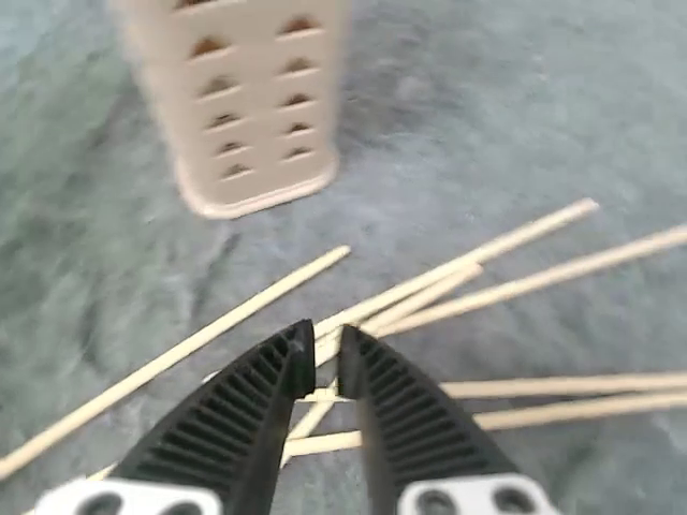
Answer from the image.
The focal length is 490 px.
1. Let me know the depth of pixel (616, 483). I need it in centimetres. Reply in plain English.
Pixel (616, 483) is at a depth of 18.9 cm.
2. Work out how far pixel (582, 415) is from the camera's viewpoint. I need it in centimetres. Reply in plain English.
Along the camera's viewing axis, pixel (582, 415) is 19.8 cm out.
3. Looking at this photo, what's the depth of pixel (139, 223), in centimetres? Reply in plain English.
Pixel (139, 223) sits 21.7 cm from the camera.
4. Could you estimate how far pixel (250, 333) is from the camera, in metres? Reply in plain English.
Pixel (250, 333) lies at roughly 0.204 m from the camera.
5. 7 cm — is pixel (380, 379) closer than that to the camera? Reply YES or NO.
NO.
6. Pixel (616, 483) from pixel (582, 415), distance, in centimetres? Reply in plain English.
The distance from pixel (616, 483) to pixel (582, 415) is 2.7 cm.
